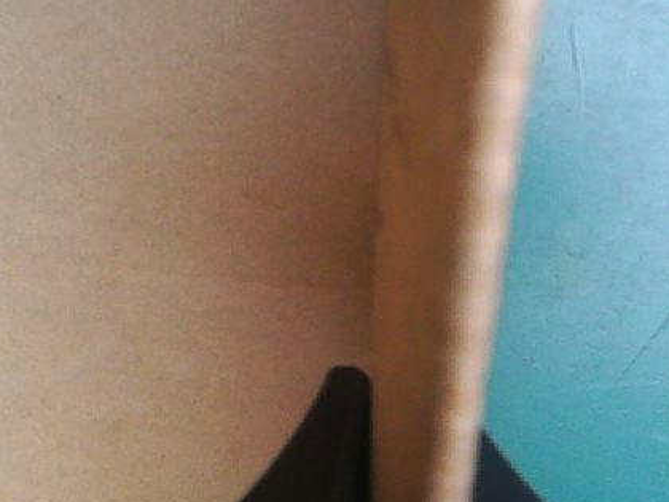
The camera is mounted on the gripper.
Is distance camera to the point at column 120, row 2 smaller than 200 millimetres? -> Yes
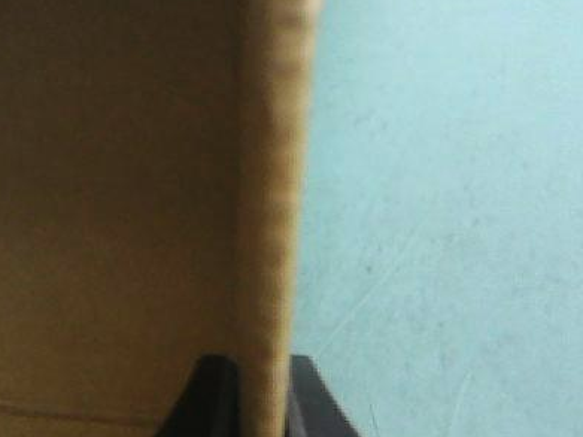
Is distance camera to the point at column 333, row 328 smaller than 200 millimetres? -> No
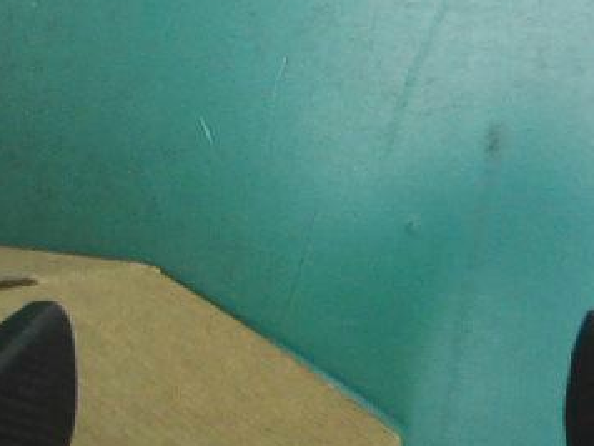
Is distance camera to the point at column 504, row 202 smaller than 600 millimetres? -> Yes
